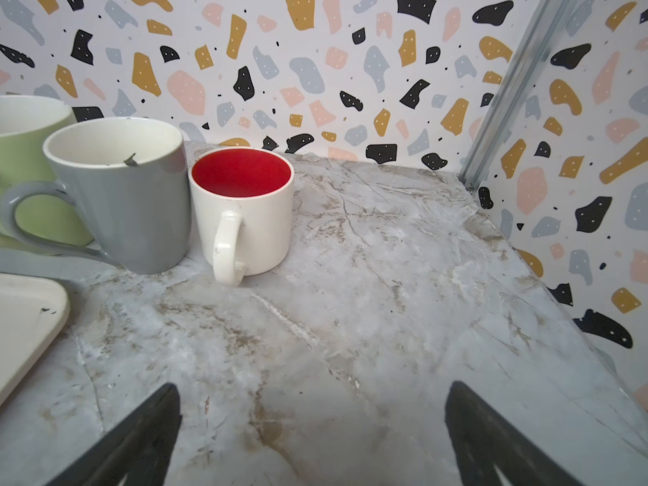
estimated depth of the spot at pixel column 450, row 311 ... 25 cm
estimated depth of the spot at pixel column 63, row 168 ... 15 cm
estimated depth of the spot at pixel column 229, row 51 ... 39 cm
estimated depth of the spot at pixel column 306, row 18 ... 38 cm
